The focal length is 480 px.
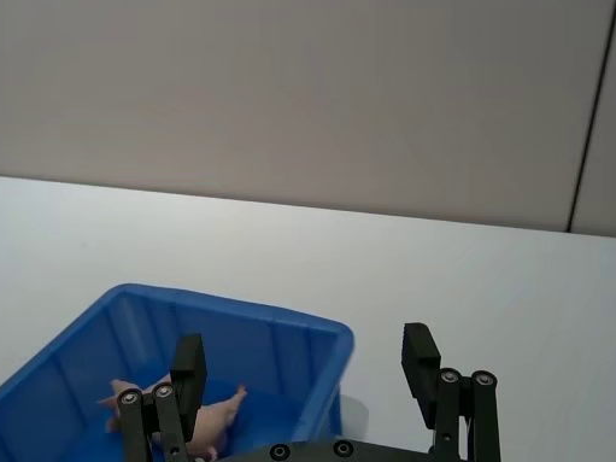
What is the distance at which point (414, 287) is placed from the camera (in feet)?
1.406

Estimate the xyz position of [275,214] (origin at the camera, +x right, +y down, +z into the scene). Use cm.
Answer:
(-3.9, -2.0, 56.6)

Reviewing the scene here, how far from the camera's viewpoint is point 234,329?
31.0 centimetres

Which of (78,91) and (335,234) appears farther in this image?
(78,91)

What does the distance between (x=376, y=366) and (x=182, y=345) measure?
22.4 cm

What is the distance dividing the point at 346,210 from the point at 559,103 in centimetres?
24.5

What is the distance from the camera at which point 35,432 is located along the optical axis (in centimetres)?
27.5

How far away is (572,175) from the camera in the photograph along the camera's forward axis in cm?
46.3

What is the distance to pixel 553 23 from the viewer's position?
40.6 cm

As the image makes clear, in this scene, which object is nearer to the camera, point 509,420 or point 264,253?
point 509,420

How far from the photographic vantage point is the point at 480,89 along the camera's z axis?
17.82 inches

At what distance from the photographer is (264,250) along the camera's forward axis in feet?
1.643

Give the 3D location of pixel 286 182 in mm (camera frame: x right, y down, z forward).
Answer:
(-27, -59, 579)

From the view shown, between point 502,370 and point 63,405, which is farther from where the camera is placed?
point 502,370

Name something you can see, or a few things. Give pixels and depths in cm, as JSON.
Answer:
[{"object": "pig", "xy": [215, 421], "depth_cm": 28.3}]

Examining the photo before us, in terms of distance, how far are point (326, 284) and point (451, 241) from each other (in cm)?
14.0

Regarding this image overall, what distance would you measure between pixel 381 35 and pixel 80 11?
364 mm

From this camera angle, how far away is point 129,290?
1.087ft
